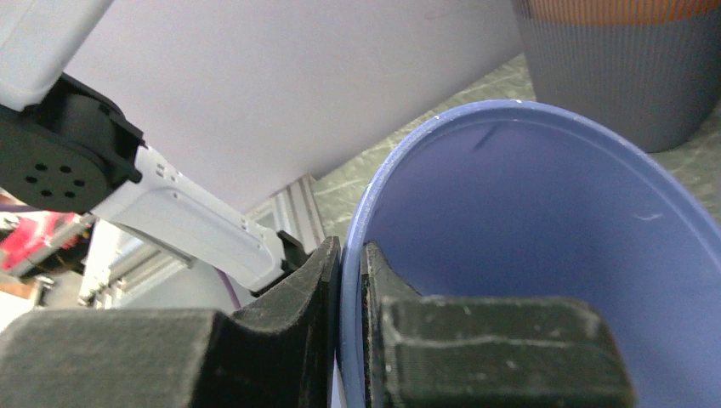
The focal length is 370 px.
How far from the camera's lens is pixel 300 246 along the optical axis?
0.49 m

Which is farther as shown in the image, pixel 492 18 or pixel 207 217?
pixel 492 18

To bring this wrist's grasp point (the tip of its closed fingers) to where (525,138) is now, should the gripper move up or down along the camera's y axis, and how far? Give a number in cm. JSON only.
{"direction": "up", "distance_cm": 5.1}

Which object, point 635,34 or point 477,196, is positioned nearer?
point 477,196

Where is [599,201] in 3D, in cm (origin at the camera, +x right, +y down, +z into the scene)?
(12.2, 0.0, 19.3)

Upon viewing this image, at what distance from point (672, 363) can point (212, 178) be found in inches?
27.39

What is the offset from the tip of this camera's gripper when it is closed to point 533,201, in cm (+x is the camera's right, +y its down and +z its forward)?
(9.7, -1.9, 5.3)

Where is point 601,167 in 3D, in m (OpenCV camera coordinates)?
(0.120, -0.018, 0.188)

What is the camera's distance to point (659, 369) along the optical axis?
0.566ft

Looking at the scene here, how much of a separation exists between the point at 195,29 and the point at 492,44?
0.51 metres

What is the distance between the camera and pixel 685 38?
0.34 metres

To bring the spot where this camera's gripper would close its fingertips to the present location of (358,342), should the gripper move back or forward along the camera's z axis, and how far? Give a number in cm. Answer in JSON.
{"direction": "back", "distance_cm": 4.1}

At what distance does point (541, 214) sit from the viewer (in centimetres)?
20.4

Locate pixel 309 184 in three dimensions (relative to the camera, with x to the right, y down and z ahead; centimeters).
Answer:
(-11.5, -3.5, 74.4)

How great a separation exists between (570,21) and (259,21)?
1.359 ft

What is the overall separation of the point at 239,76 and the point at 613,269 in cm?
57.0

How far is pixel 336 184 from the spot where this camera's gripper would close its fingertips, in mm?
568

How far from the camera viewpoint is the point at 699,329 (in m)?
0.17

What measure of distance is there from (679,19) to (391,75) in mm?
420

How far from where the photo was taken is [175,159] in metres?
0.65

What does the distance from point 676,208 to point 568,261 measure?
55mm

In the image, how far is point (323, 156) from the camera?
0.74 m

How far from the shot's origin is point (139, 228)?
1.086 feet

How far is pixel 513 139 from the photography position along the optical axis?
7.38 inches

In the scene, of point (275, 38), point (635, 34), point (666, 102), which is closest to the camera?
point (635, 34)

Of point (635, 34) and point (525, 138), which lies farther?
point (635, 34)

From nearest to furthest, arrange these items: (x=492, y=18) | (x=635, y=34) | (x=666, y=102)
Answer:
(x=635, y=34), (x=666, y=102), (x=492, y=18)
